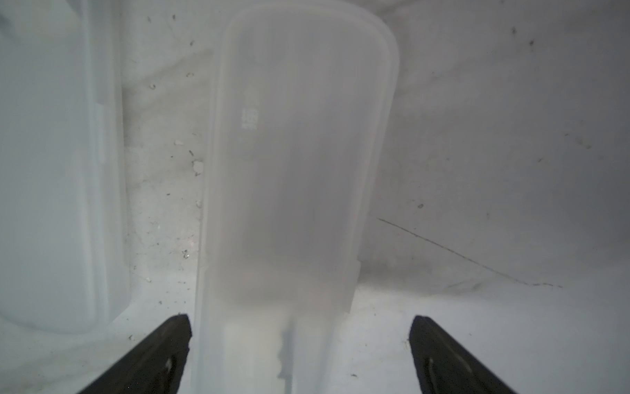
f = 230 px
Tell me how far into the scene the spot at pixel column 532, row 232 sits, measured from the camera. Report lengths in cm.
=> Approximately 12.1 cm
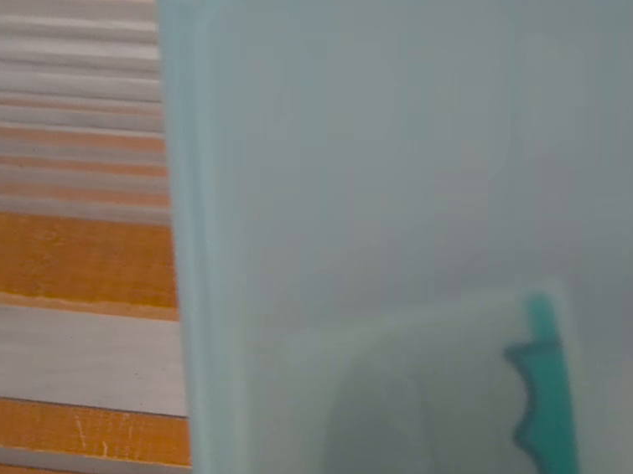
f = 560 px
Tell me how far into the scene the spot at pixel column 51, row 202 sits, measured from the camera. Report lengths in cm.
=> Approximately 16.2 cm
